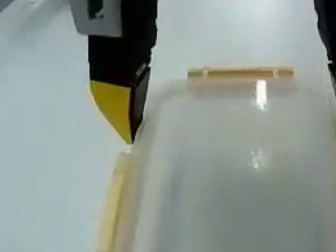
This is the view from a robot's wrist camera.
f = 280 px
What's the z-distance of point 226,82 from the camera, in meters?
That's 0.177 m.

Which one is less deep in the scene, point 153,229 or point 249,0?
Point 153,229 is nearer the lens.

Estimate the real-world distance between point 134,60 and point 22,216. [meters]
It's about 0.218 m.

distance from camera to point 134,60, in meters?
Roughly 0.115 m from the viewpoint.

